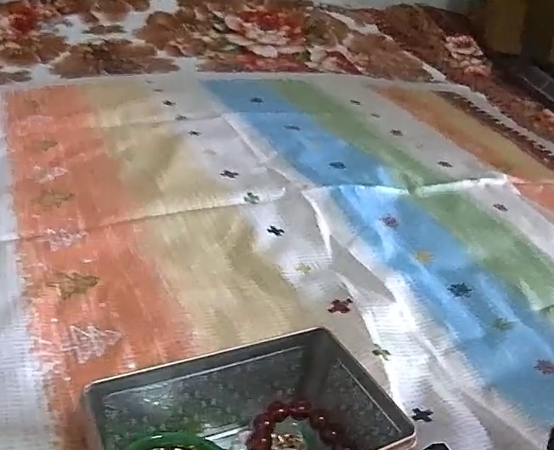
So how far is the point at x=415, y=162 from the point at x=38, y=387 (inches)? Number only.
=> 22.5
What depth would a depth sensor at the camera report for the point at x=38, y=387 (inches)? Number only.
=> 11.5
Which of the point at x=61, y=37 and the point at x=402, y=8 is the camera farther from?
=> point at x=402, y=8
The point at x=257, y=173 is how far from the camera (inches)? Number only.
=> 23.1
How far does the point at x=415, y=162 lie from the point of view of this shot (inches)? Number only.
=> 27.9
